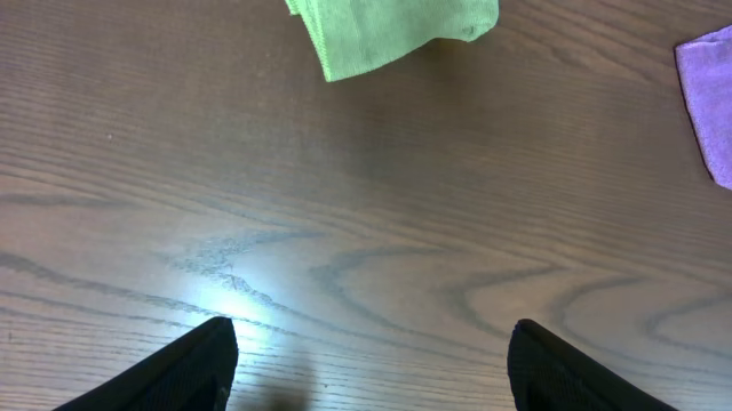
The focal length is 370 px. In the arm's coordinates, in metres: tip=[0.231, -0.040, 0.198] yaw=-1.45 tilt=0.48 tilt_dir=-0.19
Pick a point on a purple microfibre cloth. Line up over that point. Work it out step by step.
Purple microfibre cloth: at (705, 53)
Where the gripper would land: (327, 247)
Gap right in the picture: about 0.338 m
Gap up in the picture: about 0.176 m
Picture right, in the arm's axes = (cos(yaw), sin(yaw)) = (cos(-1.45), sin(-1.45)) = (0.121, -0.993)
Picture up, in the arm's axes = (-sin(yaw), cos(yaw)) = (0.993, 0.121)
Move = gap right * picture right + gap up * picture up = 0.338 * (0.121, -0.993) + 0.176 * (0.993, 0.121) = (0.216, -0.314) m
New position = tip + move = (0.231, -0.040) + (0.216, -0.314) = (0.447, -0.354) m
Length of the move = sqrt(0.216^2 + (-0.314)^2) = 0.381 m
Lined up to begin with (within 0.02 m)? 0.381 >= 0.02, so no
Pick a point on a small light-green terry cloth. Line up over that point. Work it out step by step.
Small light-green terry cloth: at (367, 32)
Where the gripper would land: (327, 247)
Gap right in the picture: about 0.030 m
Gap up in the picture: about 0.172 m
Picture right, in the arm's axes = (cos(yaw), sin(yaw)) = (cos(-1.45), sin(-1.45)) = (0.121, -0.993)
Picture up, in the arm's axes = (-sin(yaw), cos(yaw)) = (0.993, 0.121)
Move = gap right * picture right + gap up * picture up = 0.030 * (0.121, -0.993) + 0.172 * (0.993, 0.121) = (0.174, -0.009) m
New position = tip + move = (0.231, -0.040) + (0.174, -0.009) = (0.405, -0.049) m
Length of the move = sqrt(0.174^2 + (-0.009)^2) = 0.174 m
Lined up to begin with (within 0.02 m)? 0.174 >= 0.02, so no
